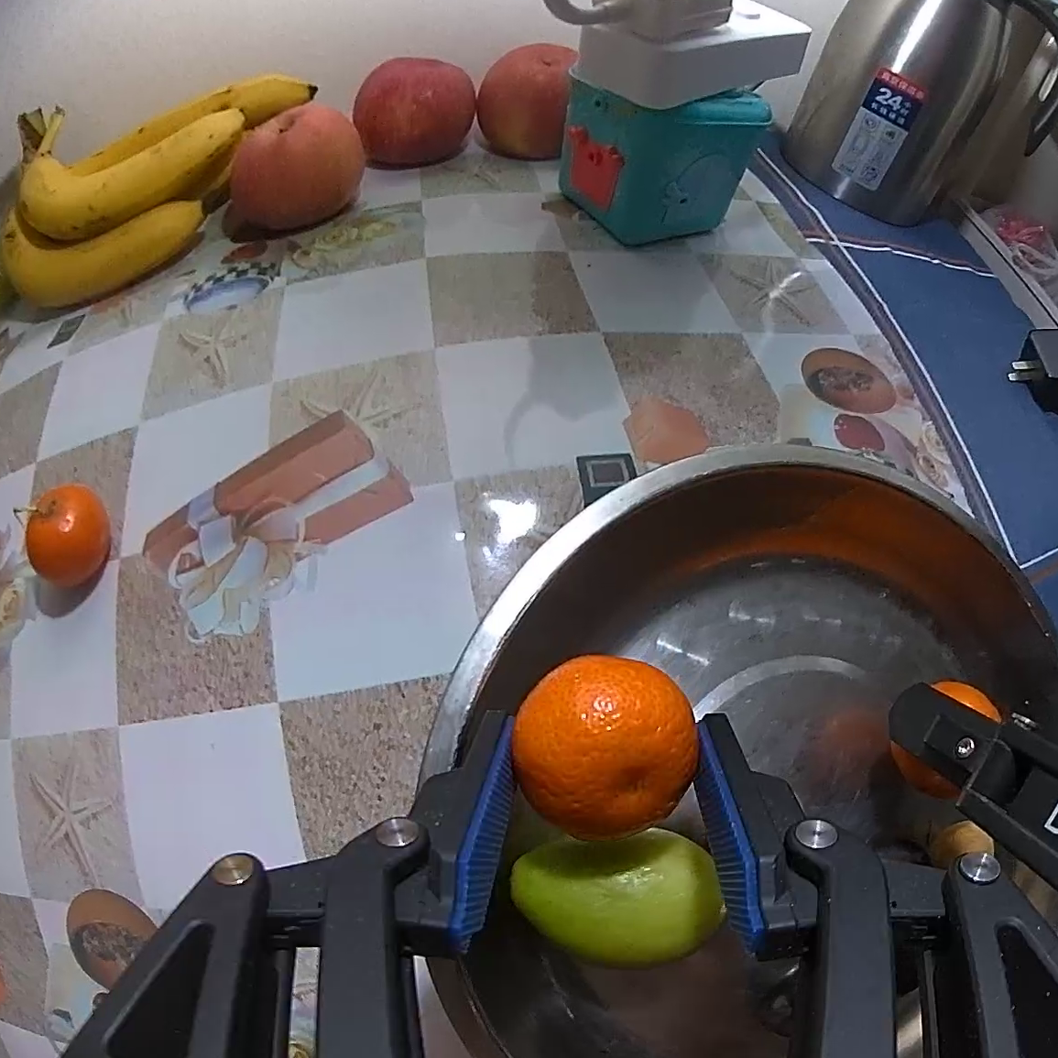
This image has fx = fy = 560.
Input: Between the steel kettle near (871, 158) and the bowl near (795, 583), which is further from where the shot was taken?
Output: The steel kettle.
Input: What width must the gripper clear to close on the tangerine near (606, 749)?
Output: 3.7 cm
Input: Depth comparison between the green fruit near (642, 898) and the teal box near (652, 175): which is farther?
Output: The teal box, by depth.
